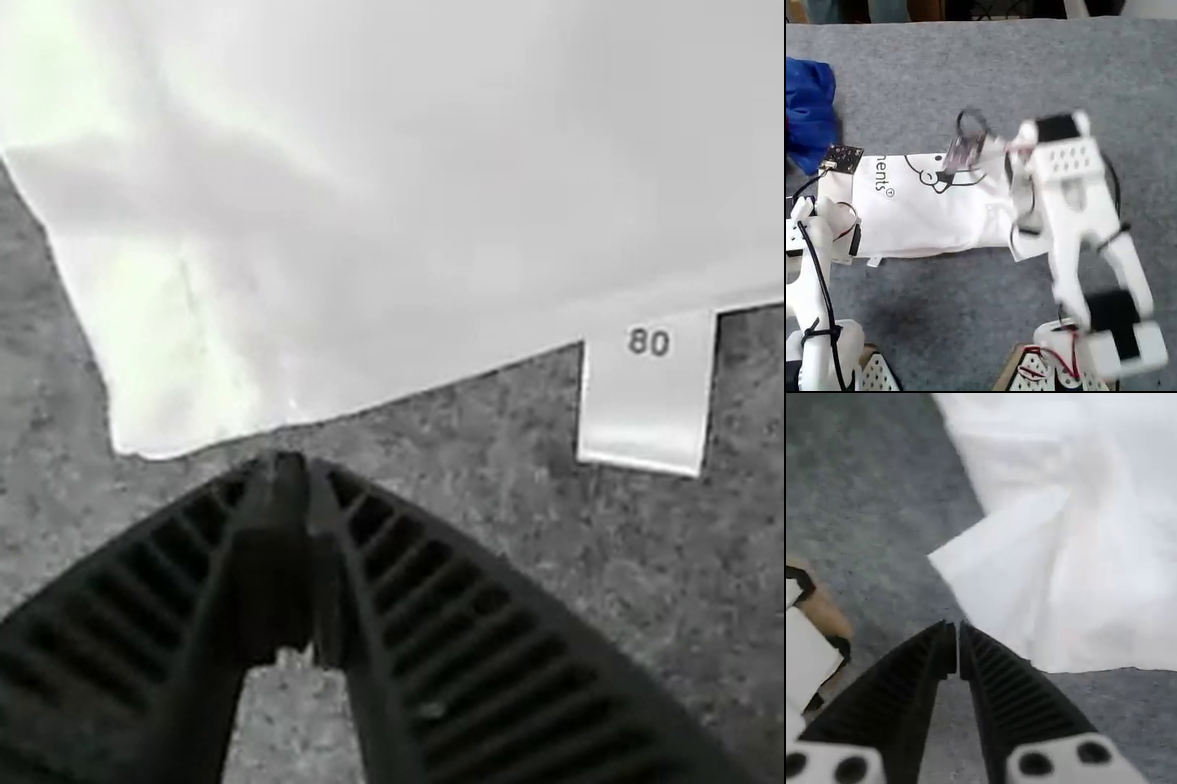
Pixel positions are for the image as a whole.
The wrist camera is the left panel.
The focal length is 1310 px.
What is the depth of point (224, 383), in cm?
15.9
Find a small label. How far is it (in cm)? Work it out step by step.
Position in the image: (652, 389)
Edge pixels: (580, 384), (709, 394)
Size in the image = √((709 − 580)² + (394 − 384)²) = 129 px
Real size ≈ 1.5 cm
Depth = focal length × real size ÷ size in the image = 1310 × 1.5 ÷ 129 = 15.2 cm
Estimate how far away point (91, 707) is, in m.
0.093
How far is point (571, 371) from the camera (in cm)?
15.7
